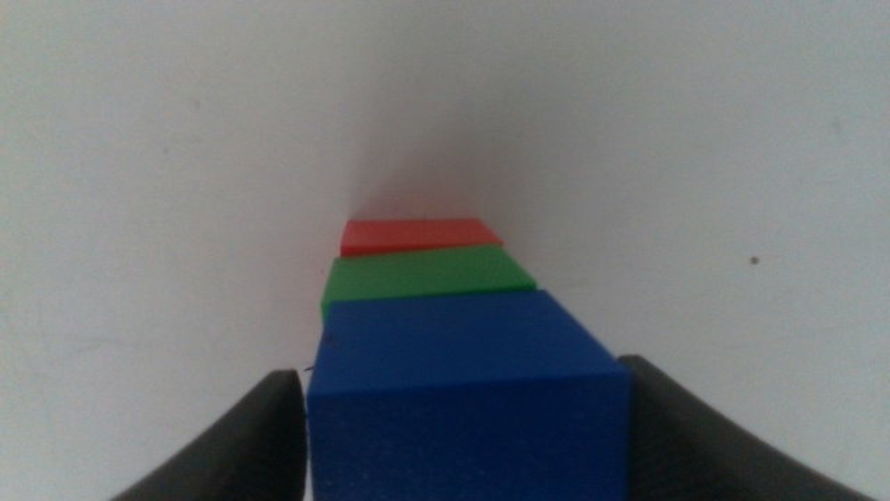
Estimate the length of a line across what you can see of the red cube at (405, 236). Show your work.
Real span ~ 5.4 cm
Edge pixels: (342, 238), (495, 235)
Span in pixels = sqrt((495 - 342)**2 + (238 - 235)**2) = 153 px
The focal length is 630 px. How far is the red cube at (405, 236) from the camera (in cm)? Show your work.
Distance from the camera = focal length * real span / span in pixels = 630 * 5.4 / 153 = 22.2 cm
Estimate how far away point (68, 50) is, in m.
0.211
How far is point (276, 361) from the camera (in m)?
0.238
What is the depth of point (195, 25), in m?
0.214
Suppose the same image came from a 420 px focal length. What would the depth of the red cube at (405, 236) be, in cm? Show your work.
Distance from the camera = focal length * real span / span in pixels = 420 * 5.4 / 153 = 14.8 cm
